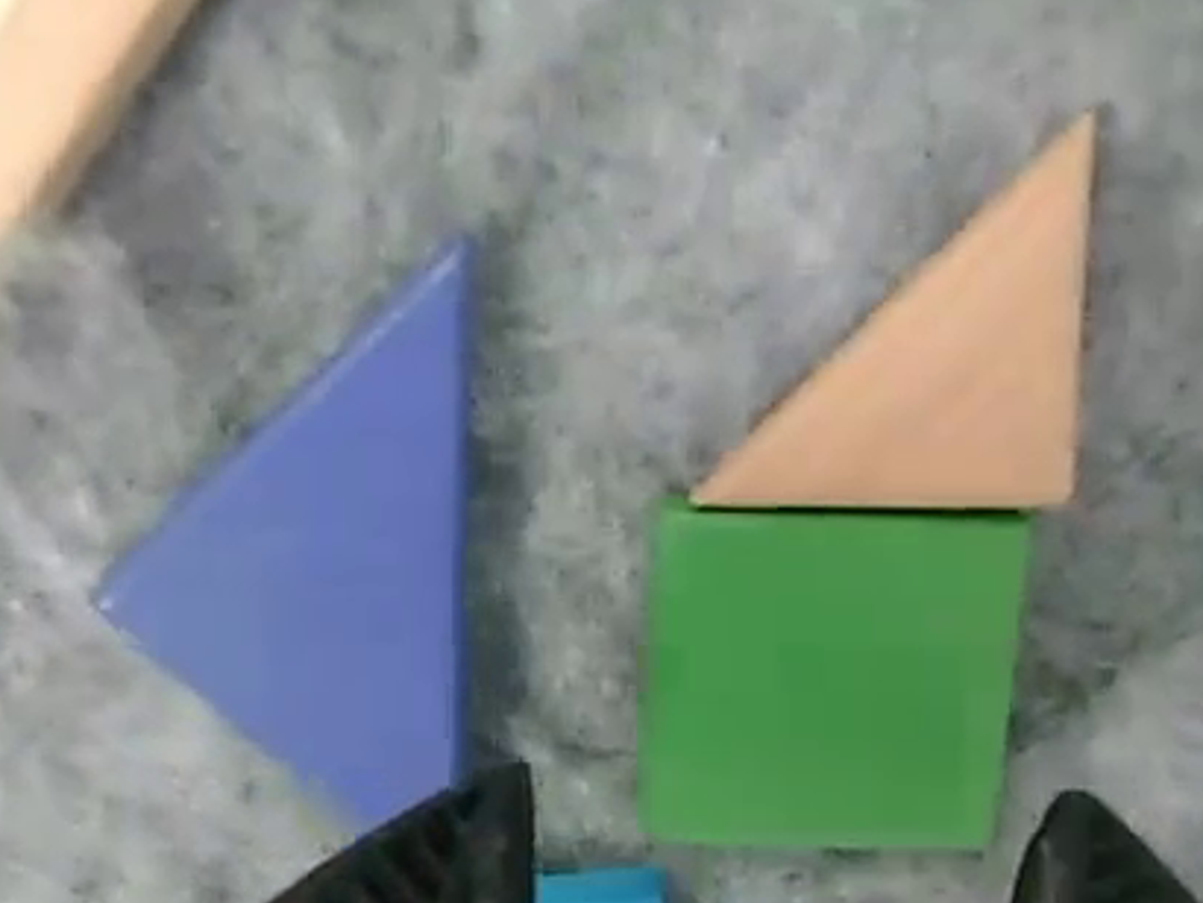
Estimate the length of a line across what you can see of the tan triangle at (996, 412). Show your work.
Real size ≈ 2.5 cm
Opposite edges: (888, 300), (1071, 490)
Apparent size = sqrt((1071 - 888)^2 + (490 - 300)^2) = 264 px
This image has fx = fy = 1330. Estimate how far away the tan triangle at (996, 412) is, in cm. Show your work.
Distance from the camera = focal length * real size / apparent size = 1330 * 2.5 / 264 = 12.6 cm
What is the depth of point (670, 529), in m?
0.12
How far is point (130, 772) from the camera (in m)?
0.14
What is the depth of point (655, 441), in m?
0.13
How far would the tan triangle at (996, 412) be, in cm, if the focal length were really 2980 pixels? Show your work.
Distance from the camera = focal length * real size / apparent size = 2980 * 2.5 / 264 = 28.2 cm
